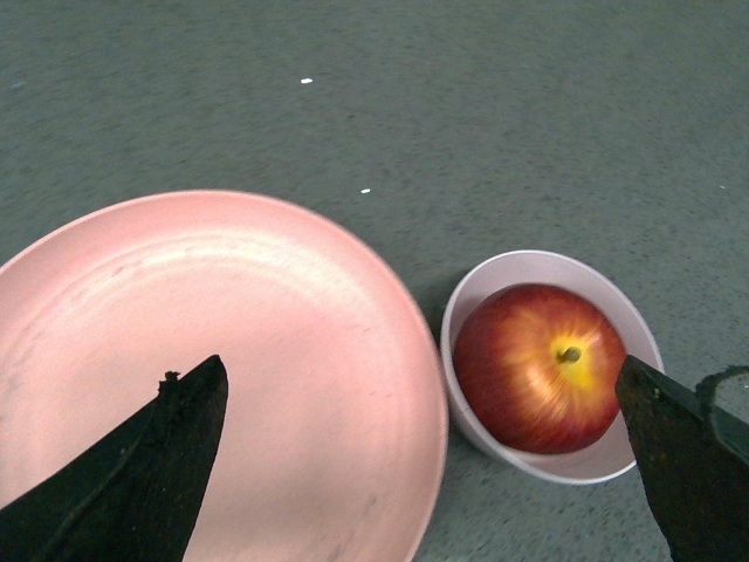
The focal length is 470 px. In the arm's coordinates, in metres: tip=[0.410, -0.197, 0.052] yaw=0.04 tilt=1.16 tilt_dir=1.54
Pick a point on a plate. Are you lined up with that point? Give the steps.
Plate: pixel (234, 329)
Where the gripper would land if lowered vertically: (341, 505)
Gap right in the picture ~ -0.061 m
Gap up in the picture ~ 0.079 m
Picture right, in the arm's axes = (cos(yaw), sin(yaw)) = (cos(0.04), sin(0.04)) = (0.999, 0.040)
Picture up, in the arm's axes = (-sin(yaw), cos(yaw)) = (-0.040, 0.999)
Move = gap right * picture right + gap up * picture up = -0.061 * (0.999, 0.040) + 0.079 * (-0.040, 0.999) = (-0.064, 0.076) m
Goal = tip + move = (0.410, -0.197) + (-0.064, 0.076) = (0.346, -0.121) m
Length of the move = sqrt((-0.064)**2 + 0.076**2) = 0.099 m
Lined up (within 0.02 m)? 0.099 >= 0.02, so no
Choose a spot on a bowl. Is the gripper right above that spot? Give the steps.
Bowl: pixel (585, 468)
Where the gripper would land if lowered vertically: (341, 505)
Gap right in the picture ~ 0.109 m
Gap up in the picture ~ 0.014 m
Picture right, in the arm's axes = (cos(yaw), sin(yaw)) = (cos(0.04), sin(0.04)) = (0.999, 0.040)
Picture up, in the arm's axes = (-sin(yaw), cos(yaw)) = (-0.040, 0.999)
Move = gap right * picture right + gap up * picture up = 0.109 * (0.999, 0.040) + 0.014 * (-0.040, 0.999) = (0.108, 0.018) m
Goal = tip + move = (0.410, -0.197) + (0.108, 0.018) = (0.518, -0.179) m
Length of the move = sqrt(0.108**2 + 0.018**2) = 0.109 m
Lined up (within 0.02 m)? 0.109 >= 0.02, so no
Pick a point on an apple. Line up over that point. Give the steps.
Apple: pixel (534, 364)
Where the gripper would land if lowered vertically: (341, 505)
Gap right in the picture ~ 0.074 m
Gap up in the picture ~ 0.047 m
Picture right, in the arm's axes = (cos(yaw), sin(yaw)) = (cos(0.04), sin(0.04)) = (0.999, 0.040)
Picture up, in the arm's axes = (-sin(yaw), cos(yaw)) = (-0.040, 0.999)
Move = gap right * picture right + gap up * picture up = 0.074 * (0.999, 0.040) + 0.047 * (-0.040, 0.999) = (0.072, 0.050) m
Goal = tip + move = (0.410, -0.197) + (0.072, 0.050) = (0.482, -0.147) m
Length of the move = sqrt(0.072**2 + 0.050**2) = 0.088 m
Lined up already (within 0.02 m)? 0.088 >= 0.02, so no
